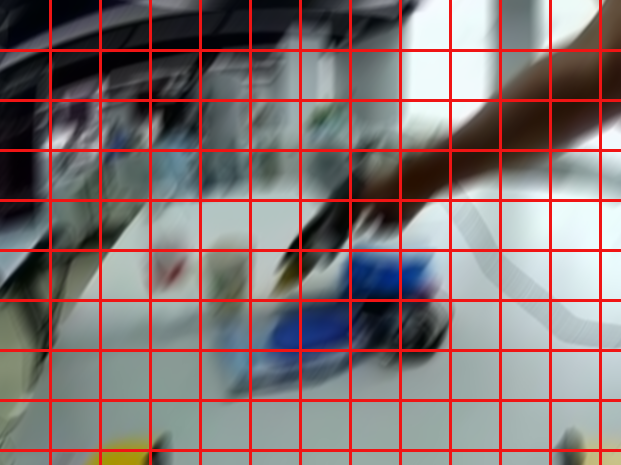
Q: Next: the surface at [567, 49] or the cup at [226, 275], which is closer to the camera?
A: The surface at [567, 49]
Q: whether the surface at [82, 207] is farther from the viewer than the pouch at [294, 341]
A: Yep
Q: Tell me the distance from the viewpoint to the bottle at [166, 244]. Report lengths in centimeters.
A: 39.4 centimetres
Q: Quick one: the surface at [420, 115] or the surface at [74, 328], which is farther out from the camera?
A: The surface at [420, 115]
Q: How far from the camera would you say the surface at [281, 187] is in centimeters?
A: 118.9 centimetres
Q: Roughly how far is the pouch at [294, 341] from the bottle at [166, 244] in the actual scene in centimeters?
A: 19.2 centimetres
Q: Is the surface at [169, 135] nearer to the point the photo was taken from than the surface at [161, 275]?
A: Nope
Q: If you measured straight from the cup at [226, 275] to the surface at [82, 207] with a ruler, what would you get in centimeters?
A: 367.3 centimetres
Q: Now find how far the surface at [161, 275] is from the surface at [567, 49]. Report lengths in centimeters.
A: 50.2 centimetres
